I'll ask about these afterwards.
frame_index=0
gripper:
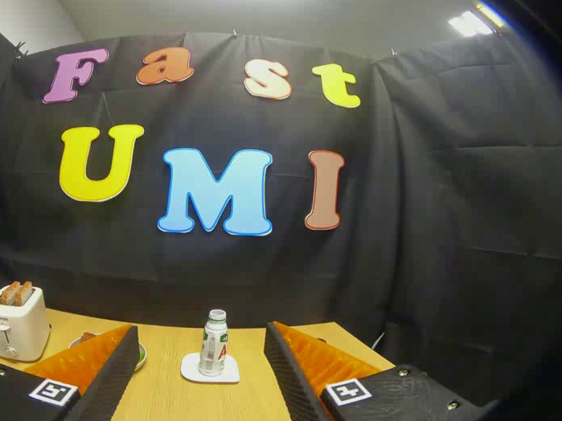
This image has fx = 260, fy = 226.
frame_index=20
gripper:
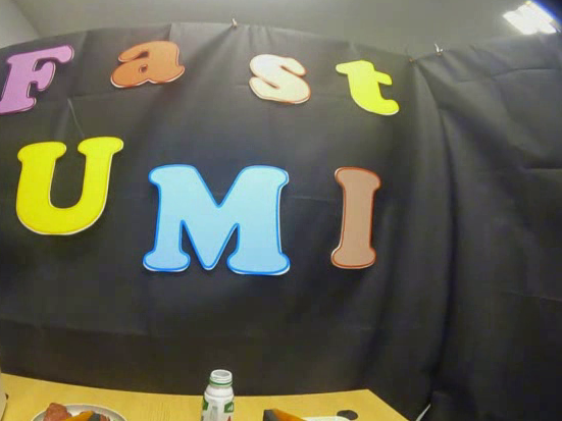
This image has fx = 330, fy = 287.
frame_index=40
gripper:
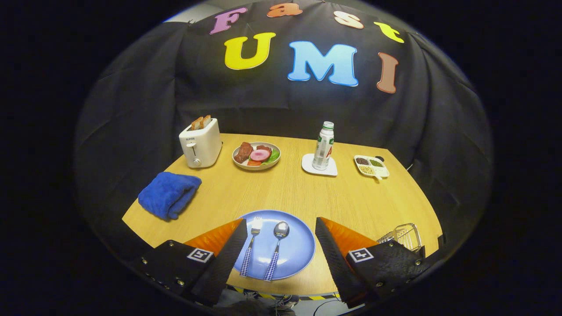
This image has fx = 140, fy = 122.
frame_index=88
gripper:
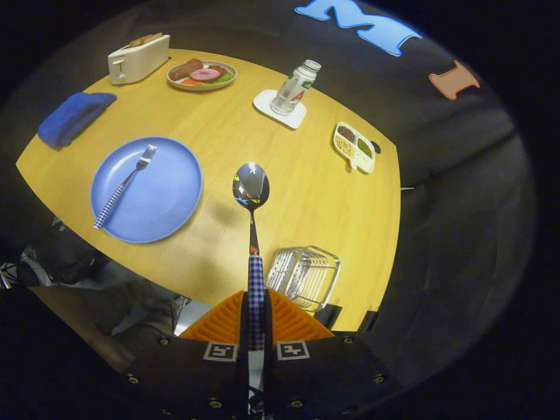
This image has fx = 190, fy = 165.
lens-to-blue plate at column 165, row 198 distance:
28.1 cm
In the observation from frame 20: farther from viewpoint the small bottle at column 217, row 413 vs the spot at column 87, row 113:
the spot at column 87, row 113
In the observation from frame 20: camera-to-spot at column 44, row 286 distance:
67.2 cm
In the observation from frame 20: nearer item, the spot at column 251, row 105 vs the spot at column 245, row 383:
the spot at column 245, row 383
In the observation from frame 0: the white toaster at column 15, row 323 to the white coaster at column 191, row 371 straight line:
43.9 cm
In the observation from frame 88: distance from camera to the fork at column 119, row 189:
24.0 cm
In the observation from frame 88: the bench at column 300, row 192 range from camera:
39.2 cm
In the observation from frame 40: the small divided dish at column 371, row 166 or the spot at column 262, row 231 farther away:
the small divided dish at column 371, row 166
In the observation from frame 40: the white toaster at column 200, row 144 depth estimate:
47.5 cm
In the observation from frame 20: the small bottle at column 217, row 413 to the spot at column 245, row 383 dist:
32.5 cm
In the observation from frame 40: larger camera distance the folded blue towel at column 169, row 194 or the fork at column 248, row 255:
the folded blue towel
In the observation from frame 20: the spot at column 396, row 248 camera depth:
87.9 cm
